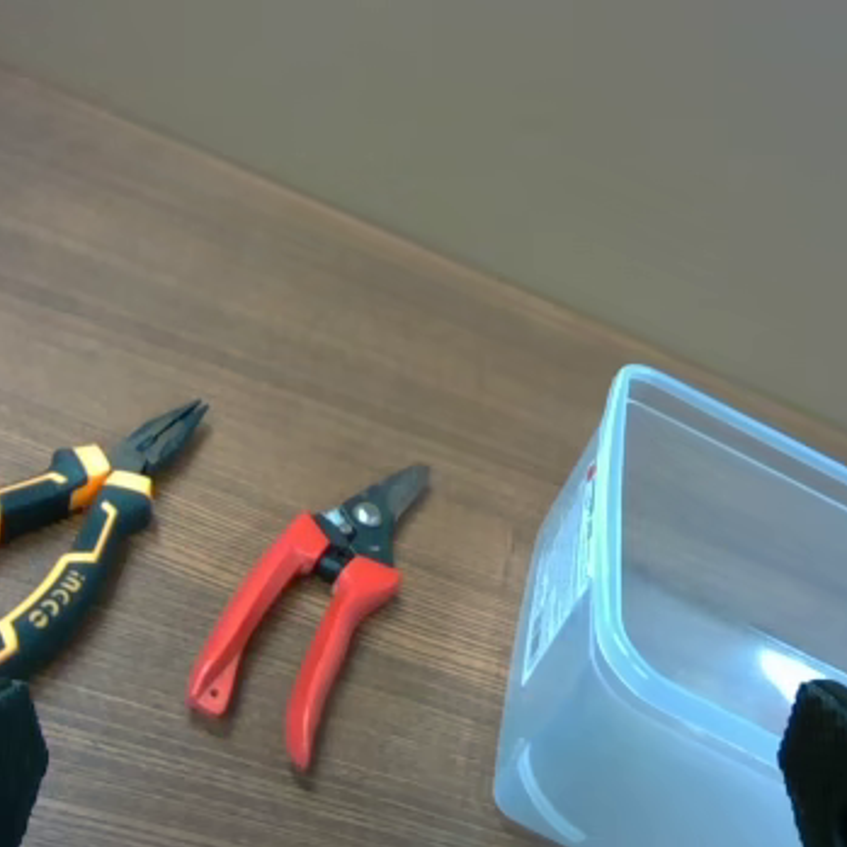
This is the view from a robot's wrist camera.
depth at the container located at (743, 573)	371 millimetres.
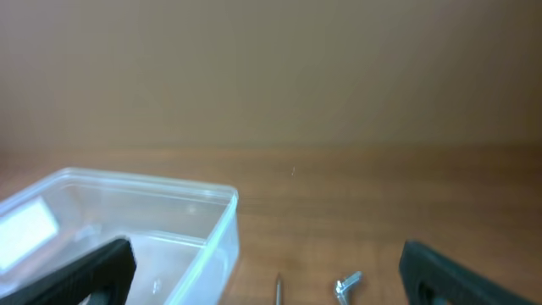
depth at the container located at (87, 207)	423 millimetres.
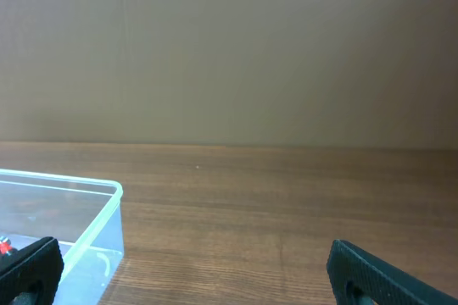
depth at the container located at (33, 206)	367 millimetres.
